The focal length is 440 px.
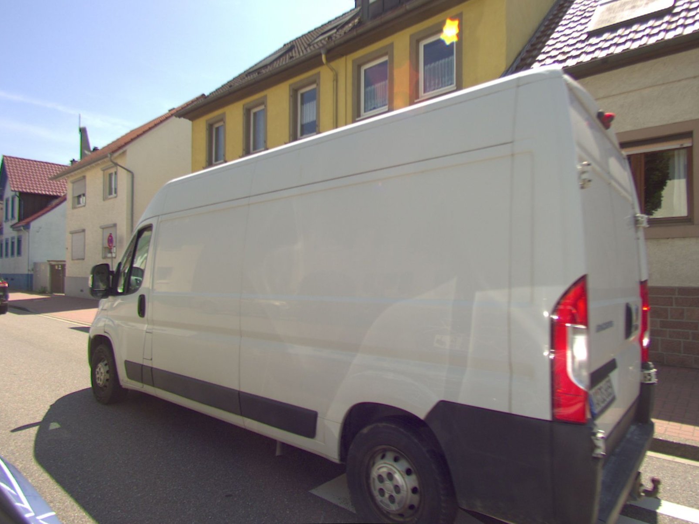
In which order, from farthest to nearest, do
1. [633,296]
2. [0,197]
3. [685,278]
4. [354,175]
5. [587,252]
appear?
[0,197]
[354,175]
[587,252]
[633,296]
[685,278]

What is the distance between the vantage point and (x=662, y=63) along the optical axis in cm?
166

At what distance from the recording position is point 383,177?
2.49 m

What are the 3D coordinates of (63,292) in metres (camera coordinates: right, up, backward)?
(-16.07, -1.67, -24.80)

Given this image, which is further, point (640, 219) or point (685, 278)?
point (640, 219)

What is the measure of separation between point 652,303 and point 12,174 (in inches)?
1605

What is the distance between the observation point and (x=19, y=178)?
106 ft

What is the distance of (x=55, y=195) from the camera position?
33.2m

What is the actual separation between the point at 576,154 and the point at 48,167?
42021mm

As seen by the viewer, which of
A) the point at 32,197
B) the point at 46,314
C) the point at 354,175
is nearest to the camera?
the point at 354,175

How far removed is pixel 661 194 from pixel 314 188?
1.87 meters

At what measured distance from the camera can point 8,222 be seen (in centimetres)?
3361

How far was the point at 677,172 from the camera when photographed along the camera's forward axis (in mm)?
1568

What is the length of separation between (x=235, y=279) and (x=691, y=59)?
284 centimetres

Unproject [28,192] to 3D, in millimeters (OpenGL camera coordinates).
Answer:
(-23293, 4940, -32030)

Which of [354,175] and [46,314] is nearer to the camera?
[354,175]

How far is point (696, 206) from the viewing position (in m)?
1.53

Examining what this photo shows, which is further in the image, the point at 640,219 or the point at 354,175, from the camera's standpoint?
the point at 354,175

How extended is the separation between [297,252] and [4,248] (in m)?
41.4

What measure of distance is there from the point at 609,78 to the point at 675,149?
407 millimetres

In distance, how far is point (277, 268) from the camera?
2965 mm

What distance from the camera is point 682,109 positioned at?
1.58 m

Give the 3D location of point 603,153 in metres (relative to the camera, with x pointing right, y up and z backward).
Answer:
(1.02, 0.42, -1.73)
